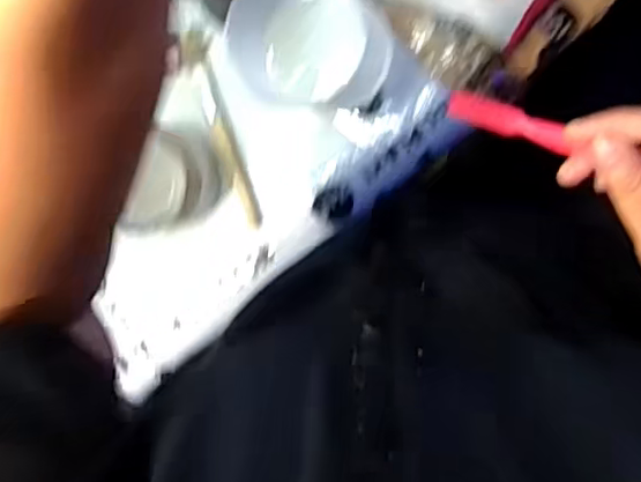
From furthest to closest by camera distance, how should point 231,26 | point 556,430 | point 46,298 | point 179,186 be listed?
point 179,186 > point 231,26 > point 46,298 > point 556,430

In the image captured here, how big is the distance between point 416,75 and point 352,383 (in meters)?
0.323

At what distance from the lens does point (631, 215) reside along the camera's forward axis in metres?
0.334

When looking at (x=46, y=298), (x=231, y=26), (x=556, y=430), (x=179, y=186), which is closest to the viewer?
(x=556, y=430)

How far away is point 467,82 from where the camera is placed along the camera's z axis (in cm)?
52.3

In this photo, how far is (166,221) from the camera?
0.550 meters

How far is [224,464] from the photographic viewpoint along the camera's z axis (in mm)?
259

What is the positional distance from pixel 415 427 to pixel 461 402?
2.5 centimetres

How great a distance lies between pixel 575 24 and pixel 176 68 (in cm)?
31.0

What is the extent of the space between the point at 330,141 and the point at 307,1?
0.109 metres

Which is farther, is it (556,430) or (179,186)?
(179,186)

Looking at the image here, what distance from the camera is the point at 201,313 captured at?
618mm

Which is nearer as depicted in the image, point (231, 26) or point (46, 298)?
point (46, 298)

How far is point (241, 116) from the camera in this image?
0.575m

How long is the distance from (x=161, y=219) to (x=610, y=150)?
13.21 inches

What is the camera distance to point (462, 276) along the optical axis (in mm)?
383

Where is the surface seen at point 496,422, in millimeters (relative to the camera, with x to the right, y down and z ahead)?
(67, 69, 275)

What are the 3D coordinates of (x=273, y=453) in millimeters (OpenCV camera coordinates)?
(-15, 72, 258)

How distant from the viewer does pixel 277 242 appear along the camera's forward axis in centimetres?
58.4

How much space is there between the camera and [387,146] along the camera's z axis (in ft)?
1.794

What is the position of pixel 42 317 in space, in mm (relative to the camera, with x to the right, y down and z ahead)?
(-105, 28, 300)

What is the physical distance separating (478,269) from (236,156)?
25.8cm

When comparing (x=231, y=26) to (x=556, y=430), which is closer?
(x=556, y=430)
